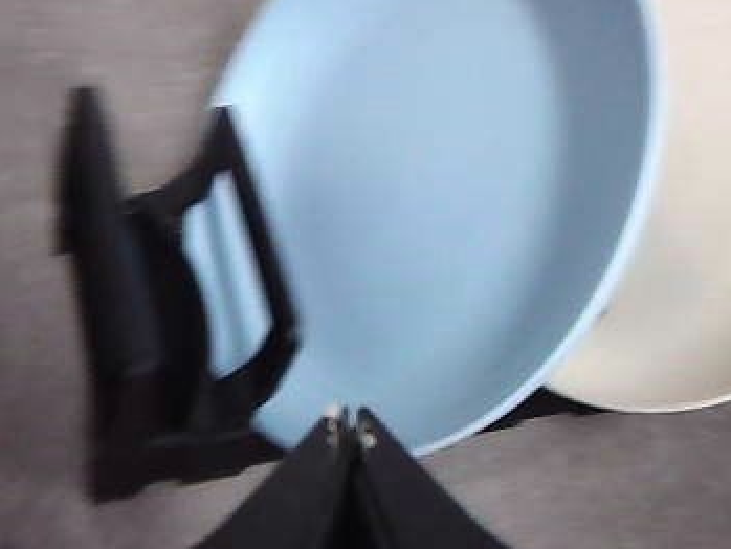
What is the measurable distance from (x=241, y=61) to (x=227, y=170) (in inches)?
2.29

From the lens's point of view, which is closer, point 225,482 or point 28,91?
point 225,482

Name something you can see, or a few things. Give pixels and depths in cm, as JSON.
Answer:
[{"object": "blue plate", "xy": [449, 145], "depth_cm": 33.0}]

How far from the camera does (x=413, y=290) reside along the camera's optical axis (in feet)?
1.067

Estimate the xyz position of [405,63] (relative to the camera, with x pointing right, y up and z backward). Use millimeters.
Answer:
(15, 78, -351)

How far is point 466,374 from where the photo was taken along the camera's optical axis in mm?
294

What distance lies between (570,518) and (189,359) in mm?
160

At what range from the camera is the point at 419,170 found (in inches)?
13.23

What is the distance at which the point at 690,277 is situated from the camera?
0.368m

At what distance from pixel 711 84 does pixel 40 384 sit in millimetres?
282

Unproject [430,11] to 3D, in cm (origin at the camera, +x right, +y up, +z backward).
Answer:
(2.4, 9.6, -34.6)

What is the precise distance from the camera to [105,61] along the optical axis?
0.454 m

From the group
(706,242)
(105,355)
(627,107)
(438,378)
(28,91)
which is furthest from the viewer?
(28,91)

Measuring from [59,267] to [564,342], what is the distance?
21.2 cm

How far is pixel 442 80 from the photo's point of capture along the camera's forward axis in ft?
1.109

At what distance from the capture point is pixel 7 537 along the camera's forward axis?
303mm

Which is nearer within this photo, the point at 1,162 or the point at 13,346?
the point at 13,346

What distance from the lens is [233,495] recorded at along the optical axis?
337mm
